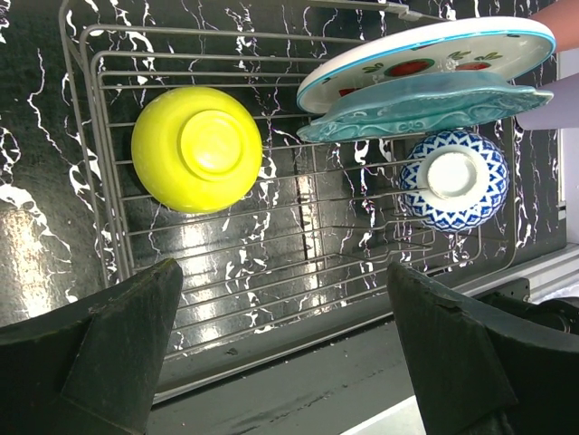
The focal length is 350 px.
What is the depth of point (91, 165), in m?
0.300
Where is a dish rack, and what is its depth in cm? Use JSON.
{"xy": [302, 251], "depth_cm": 40.0}
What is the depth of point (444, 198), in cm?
35.9
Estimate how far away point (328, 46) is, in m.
0.396
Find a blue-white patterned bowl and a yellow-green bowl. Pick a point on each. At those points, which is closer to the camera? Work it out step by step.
Blue-white patterned bowl: pixel (457, 177), depth: about 35.2 cm
Yellow-green bowl: pixel (195, 144), depth: about 25.8 cm
Depths: 25.8 < 35.2
Closer: yellow-green bowl
